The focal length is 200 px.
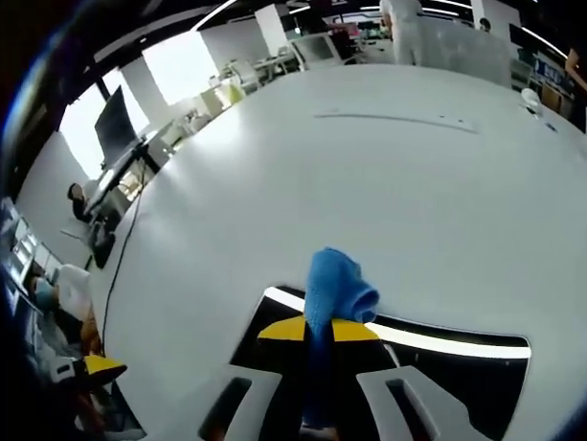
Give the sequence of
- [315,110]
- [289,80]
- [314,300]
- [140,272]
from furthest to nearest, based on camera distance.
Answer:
1. [289,80]
2. [315,110]
3. [140,272]
4. [314,300]

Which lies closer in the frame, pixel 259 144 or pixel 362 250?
pixel 362 250

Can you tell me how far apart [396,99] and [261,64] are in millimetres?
3765

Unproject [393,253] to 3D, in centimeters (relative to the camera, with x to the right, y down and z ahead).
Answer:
(8.0, 2.6, 14.8)

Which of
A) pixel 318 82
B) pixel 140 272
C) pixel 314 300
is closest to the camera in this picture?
pixel 314 300

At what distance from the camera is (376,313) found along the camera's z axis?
0.392 ft

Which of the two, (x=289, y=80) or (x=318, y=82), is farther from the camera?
(x=289, y=80)

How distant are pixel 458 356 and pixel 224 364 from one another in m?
0.18

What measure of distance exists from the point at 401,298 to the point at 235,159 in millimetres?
330

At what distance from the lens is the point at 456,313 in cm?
9.9

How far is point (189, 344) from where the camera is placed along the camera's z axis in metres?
0.15

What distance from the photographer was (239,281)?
7.10 inches

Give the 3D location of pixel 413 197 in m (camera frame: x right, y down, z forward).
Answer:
(0.117, -0.024, 0.174)

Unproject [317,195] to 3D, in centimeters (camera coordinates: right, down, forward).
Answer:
(2.6, -2.7, 21.7)

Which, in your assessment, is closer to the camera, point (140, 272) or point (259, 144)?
point (140, 272)

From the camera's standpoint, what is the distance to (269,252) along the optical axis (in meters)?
0.19

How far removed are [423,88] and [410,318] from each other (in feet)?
1.75

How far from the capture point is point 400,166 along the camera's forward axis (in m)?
0.20

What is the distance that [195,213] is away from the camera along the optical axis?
0.915 ft

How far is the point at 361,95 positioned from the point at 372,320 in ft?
1.49

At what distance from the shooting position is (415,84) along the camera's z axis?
378mm

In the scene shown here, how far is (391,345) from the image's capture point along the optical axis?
0.10 m

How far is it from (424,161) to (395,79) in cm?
44.7
